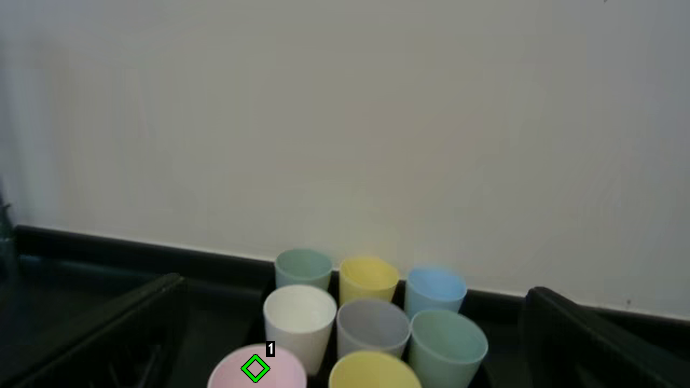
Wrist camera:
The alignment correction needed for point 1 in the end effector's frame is 3.2 inches to the left and 8.0 inches down.
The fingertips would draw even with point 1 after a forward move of 5.3 inches.
